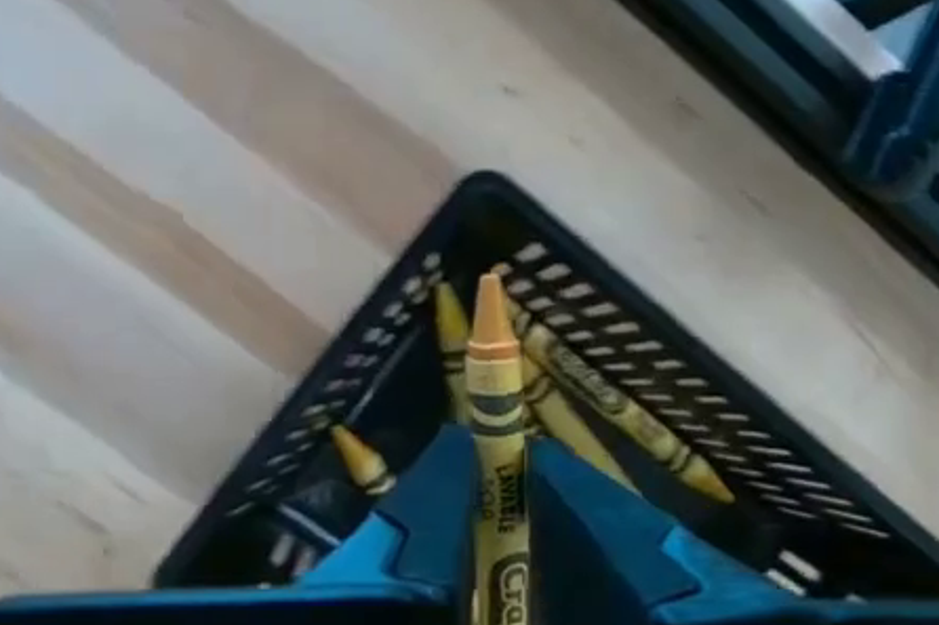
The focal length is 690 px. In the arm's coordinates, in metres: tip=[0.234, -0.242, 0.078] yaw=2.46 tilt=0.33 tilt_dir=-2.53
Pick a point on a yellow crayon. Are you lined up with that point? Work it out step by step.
Yellow crayon: pixel (487, 396)
Where the gripper would land: (463, 400)
Gap right in the picture ≈ -0.007 m, after correcting for the viewing angle (in raw pixels, the point is right of the landing spot)
Gap up in the picture ≈ 0.011 m
Picture right, in the arm's axes = (cos(yaw), sin(yaw)) = (cos(2.46), sin(2.46)) = (-0.777, 0.630)
Picture up, in the arm's axes = (-sin(yaw), cos(yaw)) = (-0.630, -0.777)
Move = gap right * picture right + gap up * picture up = -0.007 * (-0.777, 0.630) + 0.011 * (-0.630, -0.777) = (-0.001, -0.013) m
New position = tip + move = (0.234, -0.242) + (-0.001, -0.013) = (0.233, -0.255) m
Distance to move = sqrt((-0.001)^2 + (-0.013)^2) = 0.013 m
Lined up (within 0.02 m)? 0.013 < 0.02, so yes
